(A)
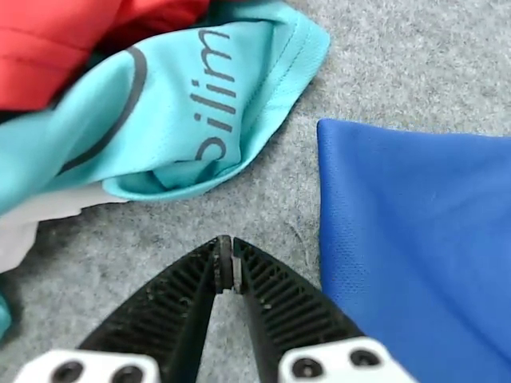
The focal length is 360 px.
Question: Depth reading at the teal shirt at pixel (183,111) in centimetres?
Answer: 11.9 cm

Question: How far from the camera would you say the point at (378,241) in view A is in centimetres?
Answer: 16.5 cm

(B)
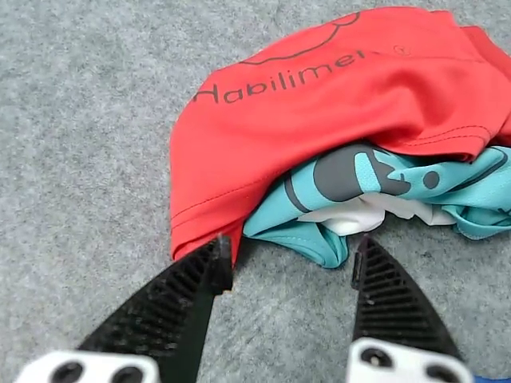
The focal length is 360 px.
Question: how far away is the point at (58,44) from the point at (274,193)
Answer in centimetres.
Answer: 19.7 cm

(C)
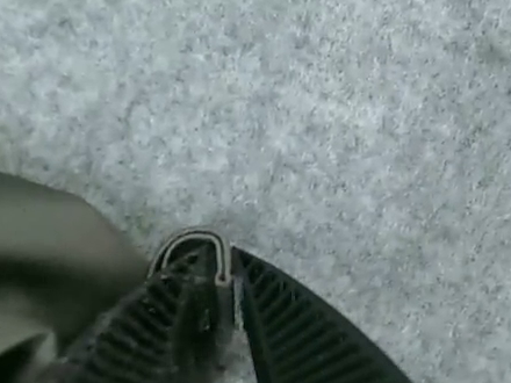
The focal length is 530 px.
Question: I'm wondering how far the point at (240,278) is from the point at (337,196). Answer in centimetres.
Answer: 4.2 cm

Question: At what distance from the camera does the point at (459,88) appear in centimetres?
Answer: 15.4 cm

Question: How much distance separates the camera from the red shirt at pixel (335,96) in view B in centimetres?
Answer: 19.5 cm

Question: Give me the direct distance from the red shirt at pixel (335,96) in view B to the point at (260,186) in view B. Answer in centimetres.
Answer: 6.4 cm

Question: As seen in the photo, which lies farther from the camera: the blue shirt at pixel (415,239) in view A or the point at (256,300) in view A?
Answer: The blue shirt at pixel (415,239) in view A

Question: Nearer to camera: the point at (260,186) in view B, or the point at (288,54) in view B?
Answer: The point at (260,186) in view B

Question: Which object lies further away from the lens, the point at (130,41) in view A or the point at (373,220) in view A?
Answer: The point at (373,220) in view A

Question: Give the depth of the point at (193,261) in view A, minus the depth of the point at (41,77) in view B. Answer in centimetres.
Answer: -13.5 cm

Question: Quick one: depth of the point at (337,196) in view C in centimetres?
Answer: 14.8 cm

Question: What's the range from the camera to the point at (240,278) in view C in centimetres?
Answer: 12.0 cm

